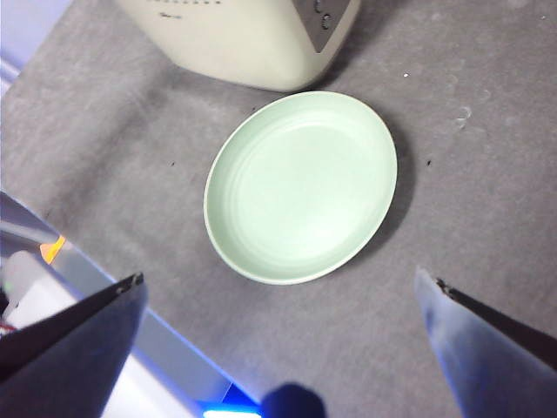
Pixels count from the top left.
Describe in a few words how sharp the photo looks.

Slightly soft and grainy

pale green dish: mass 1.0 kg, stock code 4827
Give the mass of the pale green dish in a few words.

1.0 kg

i need the depth for the plate at (299, 188)

0.390 m

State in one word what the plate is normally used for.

Eating

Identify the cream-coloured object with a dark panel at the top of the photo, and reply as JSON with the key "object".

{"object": "toaster"}

